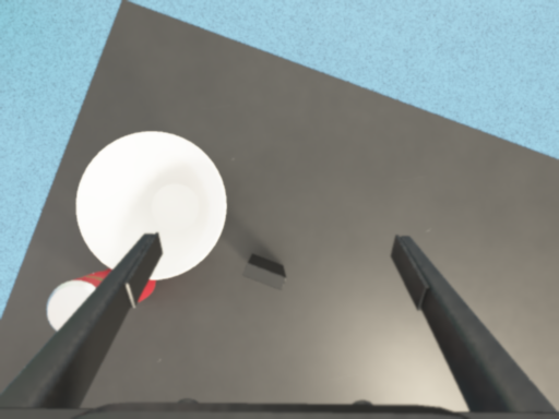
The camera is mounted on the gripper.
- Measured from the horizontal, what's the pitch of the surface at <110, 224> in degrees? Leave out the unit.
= 61
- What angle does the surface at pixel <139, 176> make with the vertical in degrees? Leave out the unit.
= 33
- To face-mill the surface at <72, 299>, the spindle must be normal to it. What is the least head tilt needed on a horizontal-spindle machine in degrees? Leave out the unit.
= 90
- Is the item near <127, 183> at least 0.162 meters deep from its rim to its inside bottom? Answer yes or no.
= no
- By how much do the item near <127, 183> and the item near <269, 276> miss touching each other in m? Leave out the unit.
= 0.041
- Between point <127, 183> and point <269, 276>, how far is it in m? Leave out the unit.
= 0.210
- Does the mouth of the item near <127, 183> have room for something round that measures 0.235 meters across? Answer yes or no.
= no
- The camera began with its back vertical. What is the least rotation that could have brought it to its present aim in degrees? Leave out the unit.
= 88
